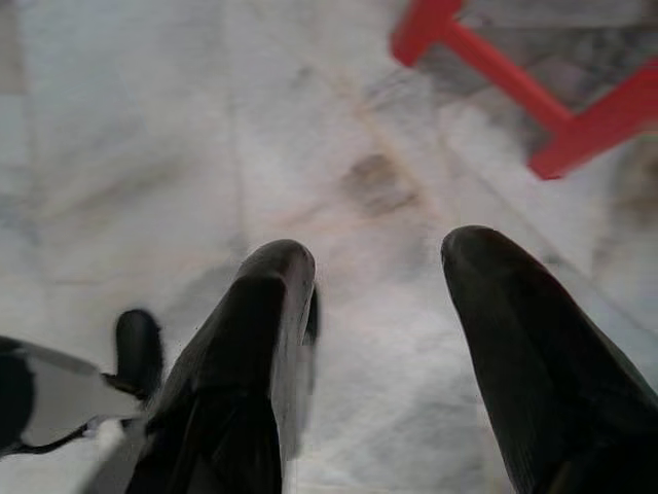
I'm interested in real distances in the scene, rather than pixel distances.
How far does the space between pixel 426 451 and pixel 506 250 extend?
64.7 centimetres

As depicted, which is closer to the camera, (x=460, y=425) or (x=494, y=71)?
(x=494, y=71)

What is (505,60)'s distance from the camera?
51.1cm

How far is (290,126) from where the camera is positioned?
652 millimetres

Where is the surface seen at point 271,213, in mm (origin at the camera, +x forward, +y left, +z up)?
(652, 91, 49)

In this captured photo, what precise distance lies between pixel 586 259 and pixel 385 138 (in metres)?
0.36

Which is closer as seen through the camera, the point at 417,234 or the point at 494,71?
the point at 494,71

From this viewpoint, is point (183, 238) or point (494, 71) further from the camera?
point (183, 238)

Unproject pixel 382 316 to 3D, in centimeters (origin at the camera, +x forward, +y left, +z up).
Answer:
(64.5, -8.1, -10.9)

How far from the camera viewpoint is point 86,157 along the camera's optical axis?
2.149ft

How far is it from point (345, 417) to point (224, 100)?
0.53 meters

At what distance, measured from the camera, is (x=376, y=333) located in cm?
64.4

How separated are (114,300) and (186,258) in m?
0.13

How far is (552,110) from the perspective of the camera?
51.3 cm

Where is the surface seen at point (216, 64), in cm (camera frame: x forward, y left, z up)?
(65.6, 18.0, 28.5)

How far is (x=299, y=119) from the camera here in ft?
2.14

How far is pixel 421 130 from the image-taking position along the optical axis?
0.65 m

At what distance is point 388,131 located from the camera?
0.65 m

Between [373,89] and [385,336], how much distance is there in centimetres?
38.3

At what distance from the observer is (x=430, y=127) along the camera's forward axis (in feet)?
2.12

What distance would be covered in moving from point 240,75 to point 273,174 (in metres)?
0.17
